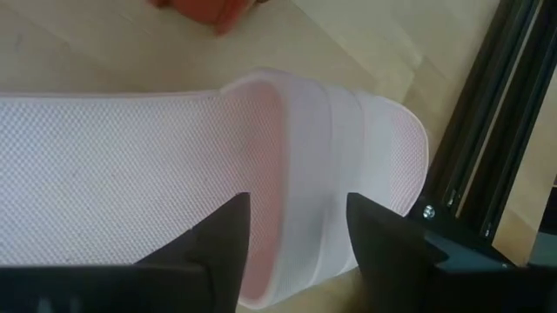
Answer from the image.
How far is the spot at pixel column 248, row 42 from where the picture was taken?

~0.163 meters

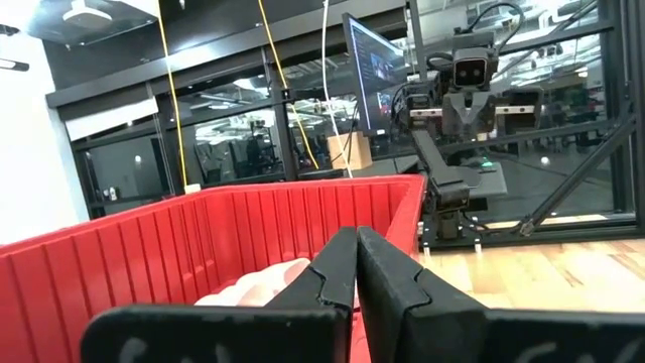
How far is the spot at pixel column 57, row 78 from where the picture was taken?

~3.758 meters

